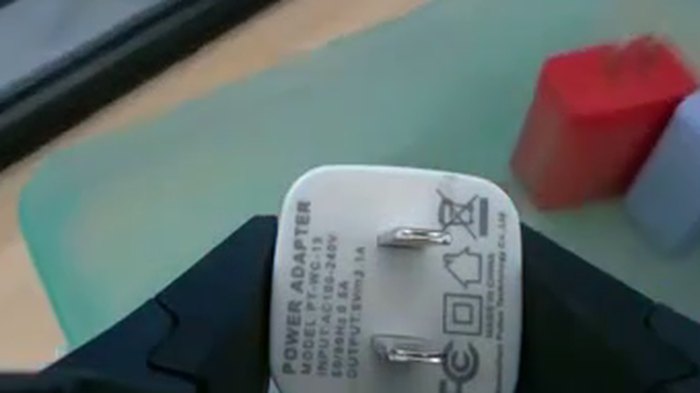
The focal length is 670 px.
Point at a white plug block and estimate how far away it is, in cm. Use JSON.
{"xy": [396, 295], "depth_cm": 8.2}
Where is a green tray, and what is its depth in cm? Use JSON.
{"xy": [408, 95], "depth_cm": 28.1}
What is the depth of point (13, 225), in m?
0.243
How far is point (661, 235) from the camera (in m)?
0.237
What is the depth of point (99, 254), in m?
0.233
